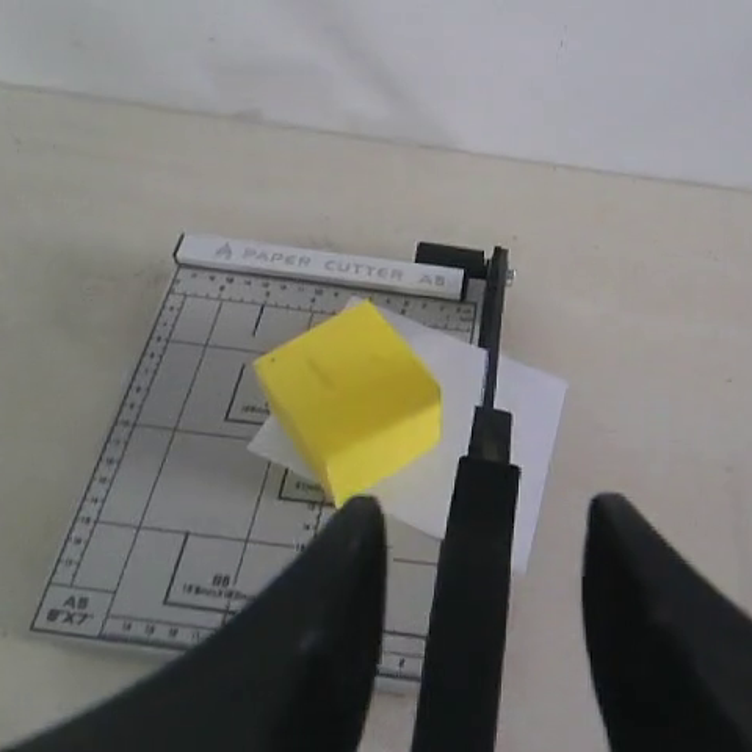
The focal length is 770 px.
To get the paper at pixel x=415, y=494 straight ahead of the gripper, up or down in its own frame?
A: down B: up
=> A
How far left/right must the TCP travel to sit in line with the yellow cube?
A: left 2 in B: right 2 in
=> A
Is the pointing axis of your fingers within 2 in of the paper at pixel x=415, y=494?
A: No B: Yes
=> A
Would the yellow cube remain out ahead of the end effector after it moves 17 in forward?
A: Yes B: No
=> B
